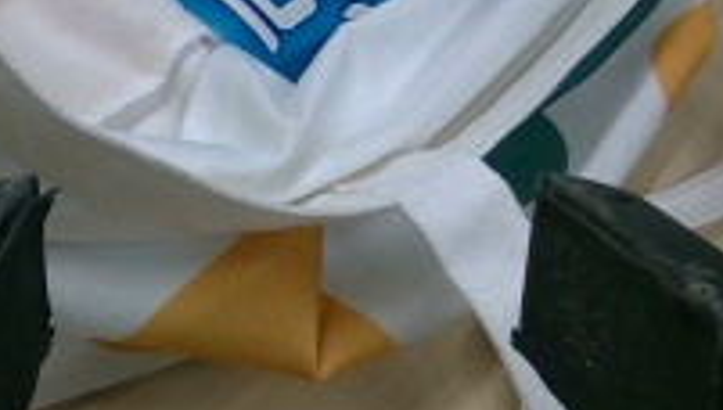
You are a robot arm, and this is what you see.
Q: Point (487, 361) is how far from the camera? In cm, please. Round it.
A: It's about 26 cm away.
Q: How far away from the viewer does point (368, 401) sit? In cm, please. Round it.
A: Looks like 24 cm.
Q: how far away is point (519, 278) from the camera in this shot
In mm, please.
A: About 167 mm.
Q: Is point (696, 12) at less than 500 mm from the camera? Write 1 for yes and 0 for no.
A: 1
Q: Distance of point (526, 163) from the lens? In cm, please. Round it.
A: Point (526, 163) sits about 25 cm away.
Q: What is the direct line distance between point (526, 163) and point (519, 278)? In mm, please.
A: About 89 mm.
